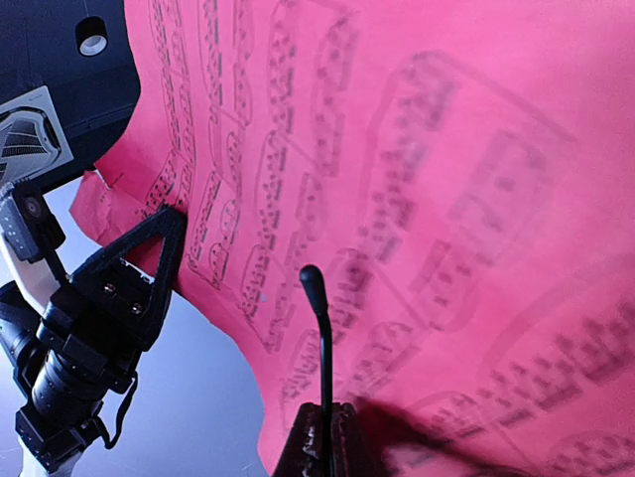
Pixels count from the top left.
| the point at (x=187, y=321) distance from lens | 62.8 centimetres |
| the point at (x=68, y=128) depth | 214.6 centimetres |
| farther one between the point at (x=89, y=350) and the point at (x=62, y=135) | The point at (x=62, y=135) |
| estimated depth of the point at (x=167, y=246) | 18.1 centimetres |
